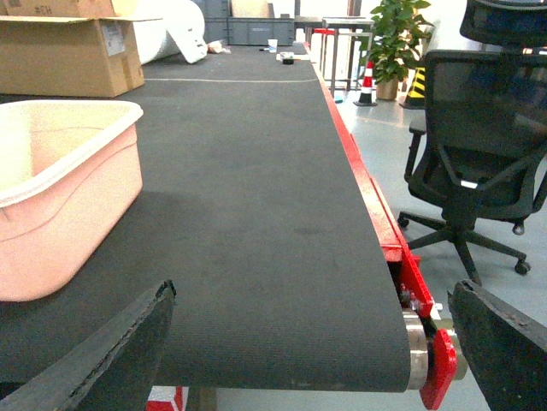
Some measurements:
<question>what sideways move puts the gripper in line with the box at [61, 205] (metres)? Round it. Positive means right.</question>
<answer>-0.24</answer>
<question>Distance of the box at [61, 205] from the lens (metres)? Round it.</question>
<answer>0.36</answer>
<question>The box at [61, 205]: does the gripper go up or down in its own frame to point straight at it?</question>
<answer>down</answer>
